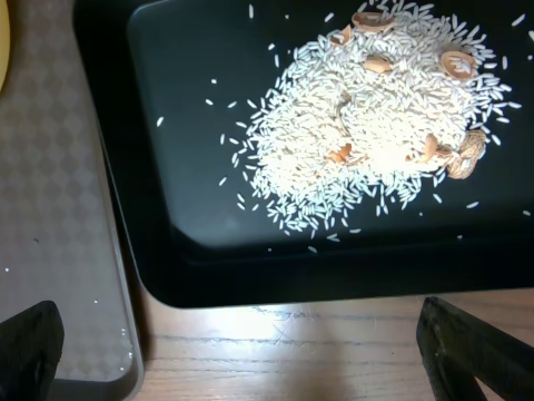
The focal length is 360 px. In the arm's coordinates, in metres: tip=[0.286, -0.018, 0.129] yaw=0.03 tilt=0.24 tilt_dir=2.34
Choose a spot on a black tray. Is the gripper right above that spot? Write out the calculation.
Black tray: pixel (217, 257)
Where the gripper would land: (269, 199)
Error right in the picture ≈ -0.034 m
Error up in the picture ≈ -0.043 m
Picture right, in the arm's axes = (cos(yaw), sin(yaw)) = (cos(0.03), sin(0.03)) = (1.000, 0.030)
Picture up, in the arm's axes = (-sin(yaw), cos(yaw)) = (-0.030, 1.000)
Move = error right × picture right + error up × picture up = -0.034 × (1.000, 0.030) + (-0.043) × (-0.030, 1.000) = (-0.033, -0.044) m
New position = tip + move = (0.286, -0.018) + (-0.033, -0.044) = (0.253, -0.062) m
Distance to move = √((-0.033)² + (-0.044)²) = 0.055 m
Lined up (within 0.02 m)? 0.055 ≥ 0.02, so no
